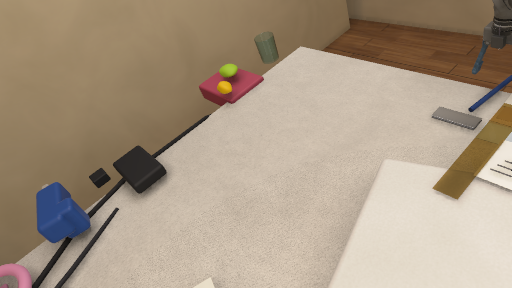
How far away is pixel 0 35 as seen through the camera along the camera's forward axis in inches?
66.61

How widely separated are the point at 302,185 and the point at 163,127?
1503 mm

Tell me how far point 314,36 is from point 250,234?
7.610ft

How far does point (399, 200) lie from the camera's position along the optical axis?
2.686 ft

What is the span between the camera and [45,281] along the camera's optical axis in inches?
45.72

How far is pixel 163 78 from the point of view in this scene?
228.5 cm

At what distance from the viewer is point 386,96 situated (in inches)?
51.57

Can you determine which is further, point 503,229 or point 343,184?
point 343,184

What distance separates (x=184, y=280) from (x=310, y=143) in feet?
1.938

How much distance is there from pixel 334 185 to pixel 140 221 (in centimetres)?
65.1

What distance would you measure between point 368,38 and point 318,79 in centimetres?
176.6

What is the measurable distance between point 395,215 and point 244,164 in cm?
59.8

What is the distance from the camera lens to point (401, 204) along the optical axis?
0.810 metres

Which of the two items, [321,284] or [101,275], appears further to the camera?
[101,275]

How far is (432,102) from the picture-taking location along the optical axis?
1216mm

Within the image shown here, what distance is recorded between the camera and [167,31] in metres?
2.195

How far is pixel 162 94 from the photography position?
2318mm

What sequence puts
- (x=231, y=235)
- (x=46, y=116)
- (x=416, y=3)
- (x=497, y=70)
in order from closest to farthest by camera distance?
(x=231, y=235), (x=46, y=116), (x=497, y=70), (x=416, y=3)

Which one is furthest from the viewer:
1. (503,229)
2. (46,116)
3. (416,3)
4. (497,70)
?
(416,3)

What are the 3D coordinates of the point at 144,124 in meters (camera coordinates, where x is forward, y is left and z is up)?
(2.311, 0.704, 0.123)

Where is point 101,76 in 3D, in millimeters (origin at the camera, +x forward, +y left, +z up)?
(2043, 862, 377)

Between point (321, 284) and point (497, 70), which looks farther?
point (497, 70)

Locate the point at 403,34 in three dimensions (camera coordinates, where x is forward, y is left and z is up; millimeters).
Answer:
(2918, -1175, 873)
